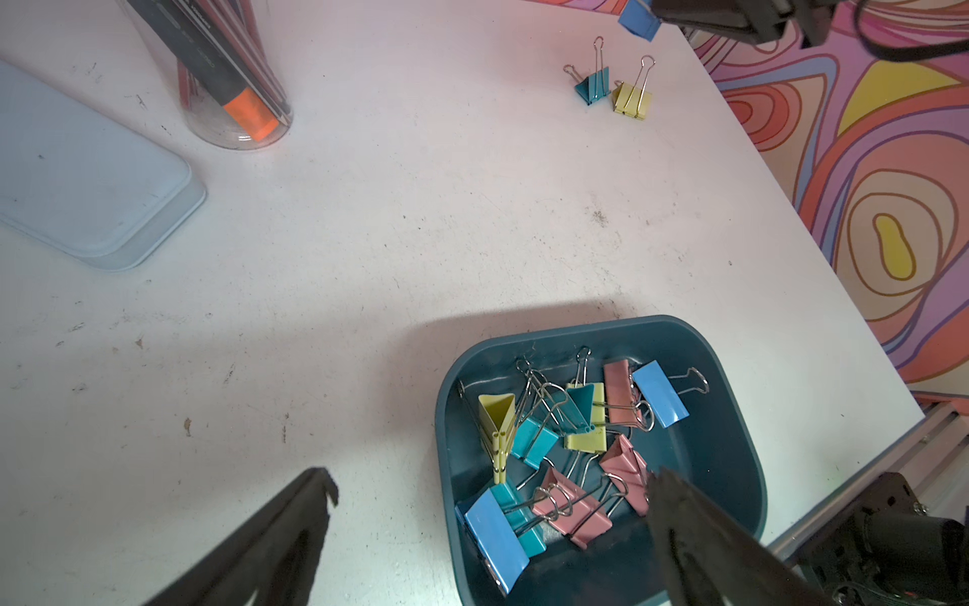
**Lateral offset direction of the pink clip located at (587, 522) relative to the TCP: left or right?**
Hmm, right.

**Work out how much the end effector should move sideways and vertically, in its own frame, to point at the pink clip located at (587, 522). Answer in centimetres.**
Move the gripper 7cm right and 16cm down.

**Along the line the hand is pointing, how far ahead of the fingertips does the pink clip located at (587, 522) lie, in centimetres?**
9cm from the fingertips.

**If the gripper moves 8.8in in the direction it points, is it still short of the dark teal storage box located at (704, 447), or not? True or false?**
False.

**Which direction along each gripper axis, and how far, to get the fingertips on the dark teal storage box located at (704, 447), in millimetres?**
It's 192mm right, 156mm down and 148mm forward.

